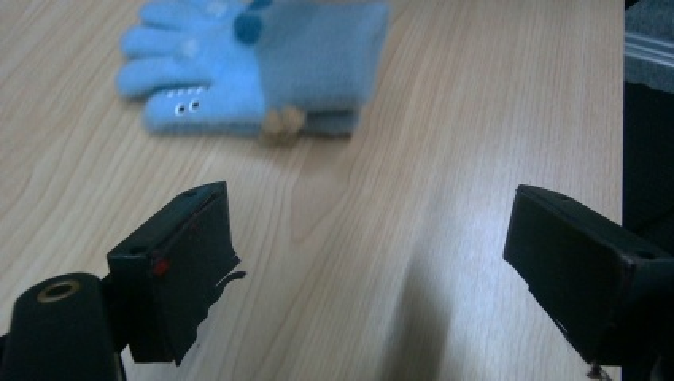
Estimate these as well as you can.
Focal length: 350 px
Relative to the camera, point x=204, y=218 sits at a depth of 8.3 centimetres.
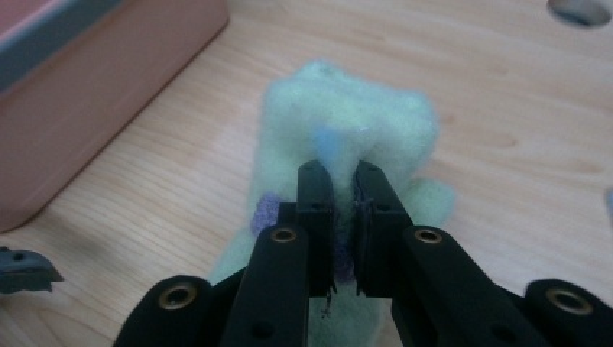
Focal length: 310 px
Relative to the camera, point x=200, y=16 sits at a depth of 24.0 centimetres.
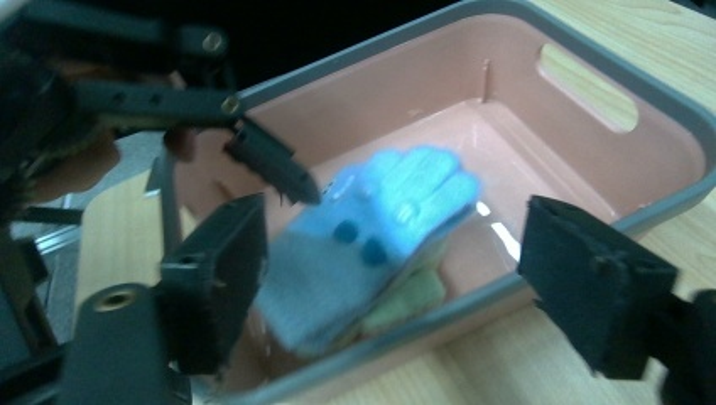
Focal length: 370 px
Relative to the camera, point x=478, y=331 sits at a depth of 21.7 centimetres.
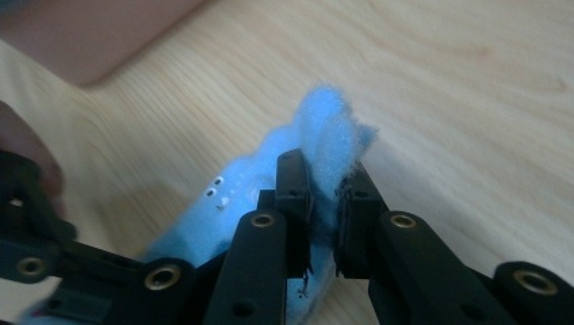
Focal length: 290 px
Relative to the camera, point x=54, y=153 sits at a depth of 22.2 centimetres.
